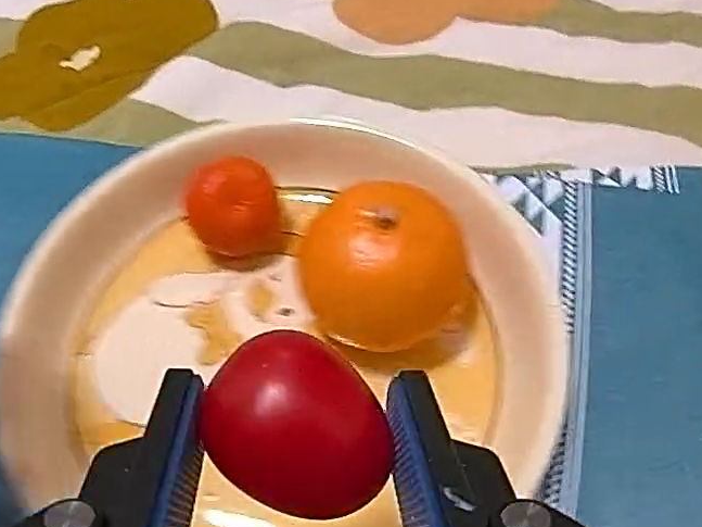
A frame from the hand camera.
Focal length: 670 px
Which of these is tinier in real life, the bigger orange at (383, 253) or the large reddish apple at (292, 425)?
A) the bigger orange B) the large reddish apple
=> B)
Relative to the bigger orange at (383, 253), is the large reddish apple farther from or closer to the camera?
A) farther B) closer
=> B)
I need the image direction: is the large reddish apple up or down from the bigger orange at (383, 253) in this shot?
A) up B) down
=> B)
